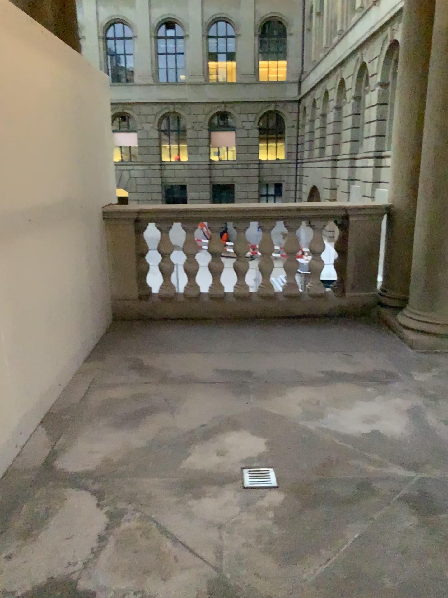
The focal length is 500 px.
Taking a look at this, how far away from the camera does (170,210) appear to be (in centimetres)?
421

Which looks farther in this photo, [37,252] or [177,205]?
[177,205]

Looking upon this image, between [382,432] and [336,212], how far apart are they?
2235 mm

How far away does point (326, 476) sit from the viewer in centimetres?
215

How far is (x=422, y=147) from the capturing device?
386 cm

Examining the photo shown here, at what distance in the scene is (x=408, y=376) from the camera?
10.4 feet

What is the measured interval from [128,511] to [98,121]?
10.0ft

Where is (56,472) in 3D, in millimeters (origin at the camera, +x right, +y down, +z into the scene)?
(-738, 792, 2188)

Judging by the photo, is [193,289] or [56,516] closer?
[56,516]

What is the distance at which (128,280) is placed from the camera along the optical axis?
440 centimetres

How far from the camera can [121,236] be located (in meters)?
4.28

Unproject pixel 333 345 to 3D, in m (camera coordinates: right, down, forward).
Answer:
(0.83, 0.40, 3.70)

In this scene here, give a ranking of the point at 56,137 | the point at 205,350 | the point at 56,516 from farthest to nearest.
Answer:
the point at 205,350 → the point at 56,137 → the point at 56,516

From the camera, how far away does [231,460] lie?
228cm

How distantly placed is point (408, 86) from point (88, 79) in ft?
8.25

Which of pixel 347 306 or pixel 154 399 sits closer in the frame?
pixel 154 399

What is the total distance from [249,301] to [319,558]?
2.83 metres

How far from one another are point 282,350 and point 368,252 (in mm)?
1320

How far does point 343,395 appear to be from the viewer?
2.93 meters

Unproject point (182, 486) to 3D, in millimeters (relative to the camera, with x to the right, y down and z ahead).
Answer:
(-173, 816, 2092)

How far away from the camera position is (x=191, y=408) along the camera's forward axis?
2.77 m

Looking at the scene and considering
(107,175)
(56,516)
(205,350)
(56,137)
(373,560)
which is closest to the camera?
(373,560)

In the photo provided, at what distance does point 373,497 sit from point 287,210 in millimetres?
2678
